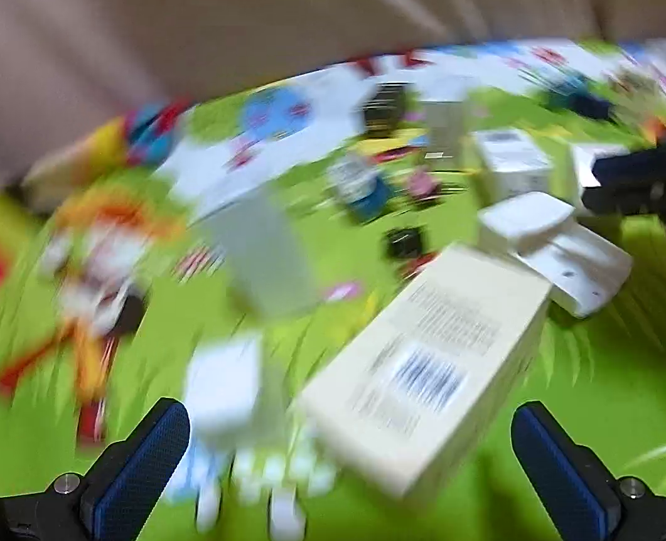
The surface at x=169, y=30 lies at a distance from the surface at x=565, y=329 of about 53.1 centimetres.
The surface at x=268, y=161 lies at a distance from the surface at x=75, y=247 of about 23.9 centimetres.
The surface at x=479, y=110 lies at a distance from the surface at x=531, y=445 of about 40.6 centimetres.
